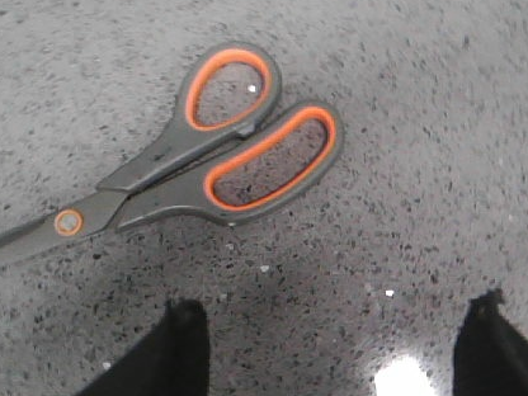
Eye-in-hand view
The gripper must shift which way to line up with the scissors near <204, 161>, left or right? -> It's left for the scissors near <204, 161>.
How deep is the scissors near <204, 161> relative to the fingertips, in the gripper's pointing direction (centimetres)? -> About 16.5 cm along the axis.
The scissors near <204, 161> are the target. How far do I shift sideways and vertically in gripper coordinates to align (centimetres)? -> It's 5.7 cm left and 2.3 cm down.
